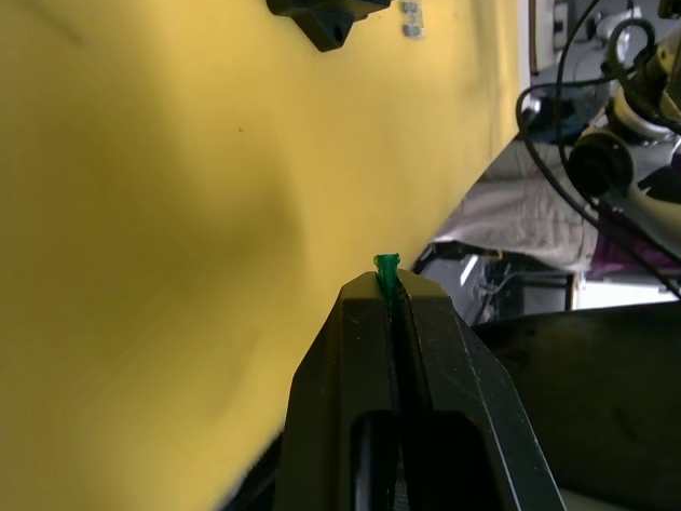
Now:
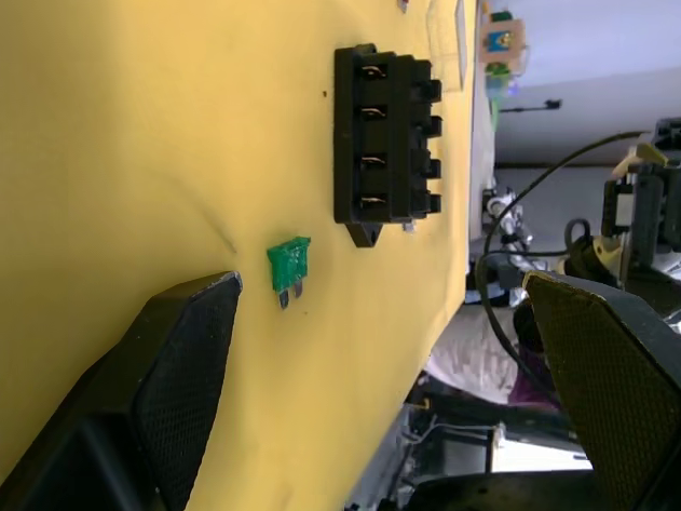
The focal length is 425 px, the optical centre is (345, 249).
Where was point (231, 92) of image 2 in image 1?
out of view
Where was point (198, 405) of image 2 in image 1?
on the gripper
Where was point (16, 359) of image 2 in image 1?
out of view
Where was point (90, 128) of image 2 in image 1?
out of view
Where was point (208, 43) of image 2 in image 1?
out of view
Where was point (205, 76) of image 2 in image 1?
out of view
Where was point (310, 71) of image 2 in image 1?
out of view
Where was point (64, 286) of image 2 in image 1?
out of view
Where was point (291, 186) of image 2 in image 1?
out of view
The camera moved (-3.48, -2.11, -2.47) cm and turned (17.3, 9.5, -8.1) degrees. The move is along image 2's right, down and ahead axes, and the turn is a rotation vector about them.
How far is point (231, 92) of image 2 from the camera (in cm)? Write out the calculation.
Match in image 1: out of view, so can't triangulate
Depth ≈ 10.4 cm
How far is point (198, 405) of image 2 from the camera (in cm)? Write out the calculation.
Match in image 1: it moves with the camera, so can't triangulate
Depth ≈ 7.4 cm
